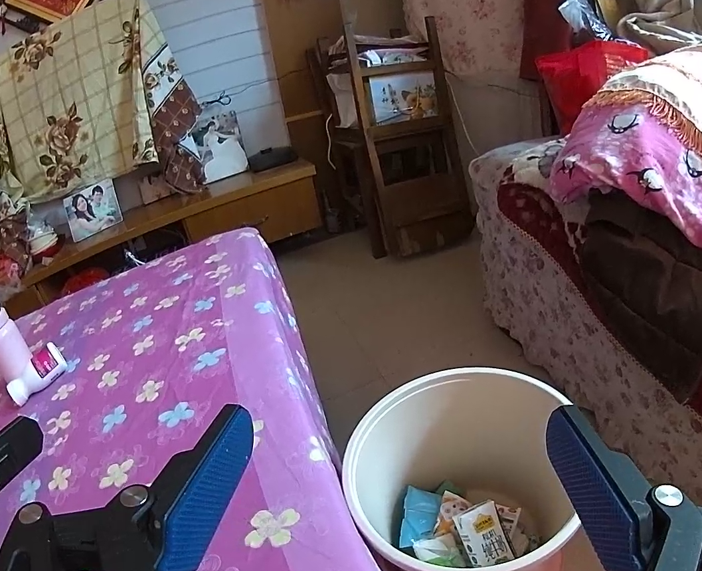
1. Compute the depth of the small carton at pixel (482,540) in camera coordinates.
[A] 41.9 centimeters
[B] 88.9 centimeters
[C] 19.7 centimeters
A
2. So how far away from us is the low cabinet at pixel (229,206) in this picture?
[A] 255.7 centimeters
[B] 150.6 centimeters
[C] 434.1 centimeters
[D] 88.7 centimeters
B
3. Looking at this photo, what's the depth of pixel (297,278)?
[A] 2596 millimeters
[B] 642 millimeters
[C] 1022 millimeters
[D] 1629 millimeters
D
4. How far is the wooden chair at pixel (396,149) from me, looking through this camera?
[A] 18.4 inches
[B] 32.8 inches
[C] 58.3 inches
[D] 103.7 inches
C
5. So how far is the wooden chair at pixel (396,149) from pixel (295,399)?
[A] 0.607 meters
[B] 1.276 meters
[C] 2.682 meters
B
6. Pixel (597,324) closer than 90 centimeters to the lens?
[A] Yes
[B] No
A
